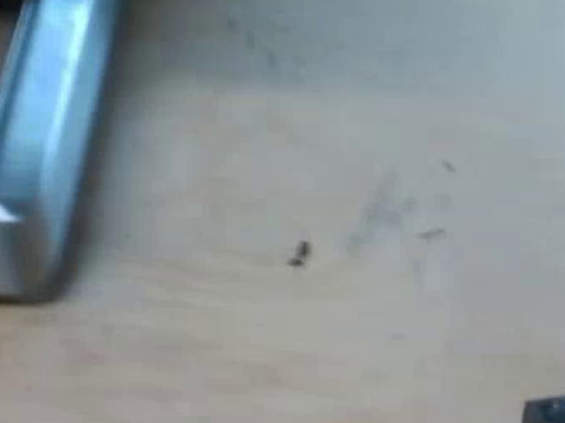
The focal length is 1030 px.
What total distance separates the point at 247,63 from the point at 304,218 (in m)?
0.095

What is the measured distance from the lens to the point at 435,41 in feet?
1.648

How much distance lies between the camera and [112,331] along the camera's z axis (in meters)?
0.406

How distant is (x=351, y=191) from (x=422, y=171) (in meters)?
0.033

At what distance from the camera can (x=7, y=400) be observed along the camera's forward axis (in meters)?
0.387

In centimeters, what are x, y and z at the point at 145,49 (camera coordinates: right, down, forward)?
(-6.6, -7.8, 50.0)

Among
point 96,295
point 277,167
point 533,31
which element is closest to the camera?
point 96,295

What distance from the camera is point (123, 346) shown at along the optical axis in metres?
0.402

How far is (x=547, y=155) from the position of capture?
1.511 feet

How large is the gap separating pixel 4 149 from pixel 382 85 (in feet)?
0.602

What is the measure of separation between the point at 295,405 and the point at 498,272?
10.2 cm

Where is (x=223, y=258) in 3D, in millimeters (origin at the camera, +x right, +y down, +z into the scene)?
(-24, 20, 427)

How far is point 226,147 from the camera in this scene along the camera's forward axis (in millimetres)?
463

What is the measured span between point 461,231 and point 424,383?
0.242 ft

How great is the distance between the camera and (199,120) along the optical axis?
1.551 ft

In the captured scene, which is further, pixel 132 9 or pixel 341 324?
pixel 132 9

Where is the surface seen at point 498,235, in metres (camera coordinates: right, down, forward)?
(0.089, 0.010, 0.435)

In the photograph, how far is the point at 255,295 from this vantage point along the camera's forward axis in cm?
41.6

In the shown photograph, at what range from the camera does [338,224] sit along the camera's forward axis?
1.437ft

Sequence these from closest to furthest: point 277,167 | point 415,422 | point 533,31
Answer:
point 415,422 < point 277,167 < point 533,31

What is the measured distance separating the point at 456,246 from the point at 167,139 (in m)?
0.137

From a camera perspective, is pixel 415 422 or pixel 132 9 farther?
pixel 132 9

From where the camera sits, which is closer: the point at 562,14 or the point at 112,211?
the point at 112,211
